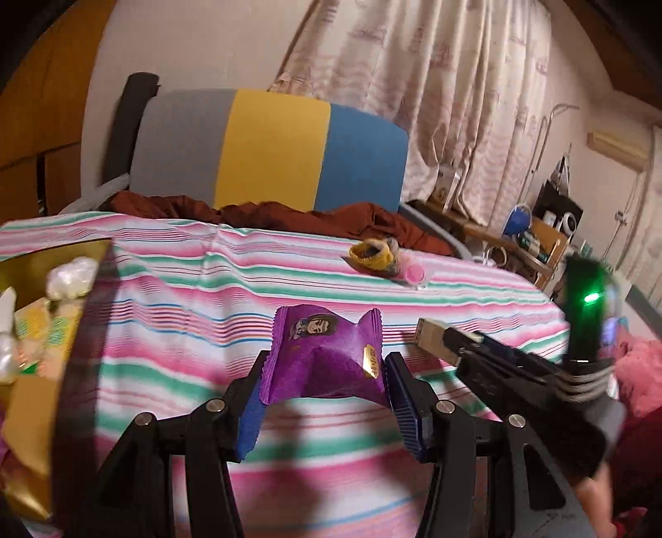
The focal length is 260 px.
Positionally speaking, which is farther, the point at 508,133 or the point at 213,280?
the point at 508,133

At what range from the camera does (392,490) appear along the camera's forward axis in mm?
125

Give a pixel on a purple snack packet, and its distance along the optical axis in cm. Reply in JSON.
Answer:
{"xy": [325, 358], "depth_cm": 9.5}

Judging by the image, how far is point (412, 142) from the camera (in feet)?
3.455

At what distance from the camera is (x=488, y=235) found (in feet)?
3.212

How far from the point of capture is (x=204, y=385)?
16.4 centimetres

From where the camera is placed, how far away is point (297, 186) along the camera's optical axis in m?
0.879

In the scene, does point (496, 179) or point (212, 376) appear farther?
point (496, 179)

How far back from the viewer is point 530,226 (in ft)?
5.411

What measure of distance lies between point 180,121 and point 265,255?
2.623 ft

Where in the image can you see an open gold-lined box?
[46, 290]

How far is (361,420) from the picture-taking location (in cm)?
17.1

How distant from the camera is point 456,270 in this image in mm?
509

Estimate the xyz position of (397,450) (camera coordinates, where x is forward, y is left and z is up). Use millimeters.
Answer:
(153, -49, -116)

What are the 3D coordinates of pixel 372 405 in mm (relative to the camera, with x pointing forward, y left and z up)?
(185, -35, -92)

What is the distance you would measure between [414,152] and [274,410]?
4.299ft

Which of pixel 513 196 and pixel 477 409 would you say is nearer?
pixel 477 409

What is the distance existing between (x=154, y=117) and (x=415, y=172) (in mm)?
1233
